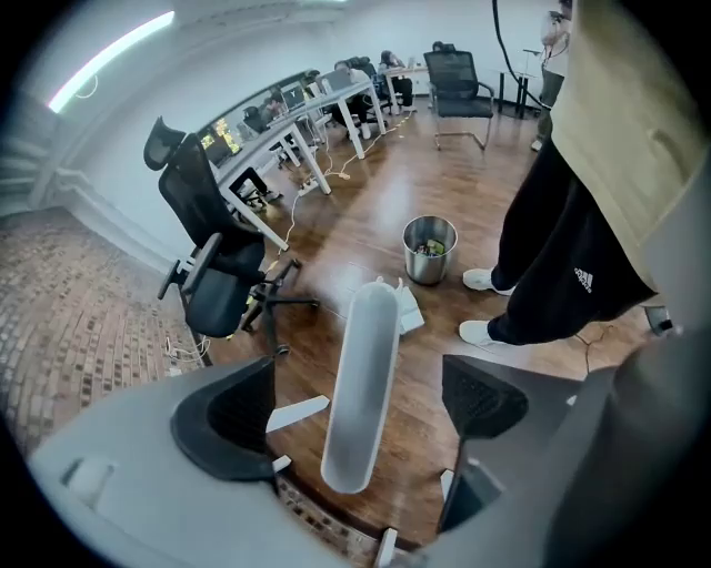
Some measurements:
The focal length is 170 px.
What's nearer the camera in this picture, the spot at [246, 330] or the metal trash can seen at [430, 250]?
the metal trash can seen at [430, 250]
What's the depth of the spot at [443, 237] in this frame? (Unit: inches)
about 31.9 inches
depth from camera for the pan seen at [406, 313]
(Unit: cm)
about 78.8 centimetres
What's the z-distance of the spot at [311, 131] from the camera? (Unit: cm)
about 217.3 centimetres
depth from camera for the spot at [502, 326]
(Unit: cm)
about 49.1 centimetres
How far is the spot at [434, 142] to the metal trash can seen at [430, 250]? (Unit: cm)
about 153.4 centimetres
